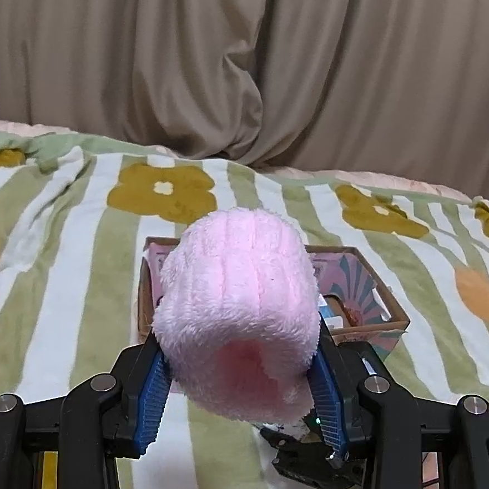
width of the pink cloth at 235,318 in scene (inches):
1.9
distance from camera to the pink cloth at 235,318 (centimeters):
9.3
